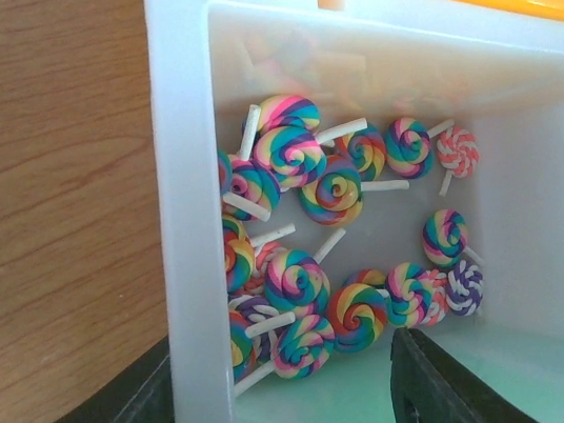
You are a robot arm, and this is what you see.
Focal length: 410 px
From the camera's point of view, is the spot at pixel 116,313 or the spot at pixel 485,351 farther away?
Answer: spot at pixel 485,351
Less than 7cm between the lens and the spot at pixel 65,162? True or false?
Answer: false
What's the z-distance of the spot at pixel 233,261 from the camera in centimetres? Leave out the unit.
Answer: 13.9
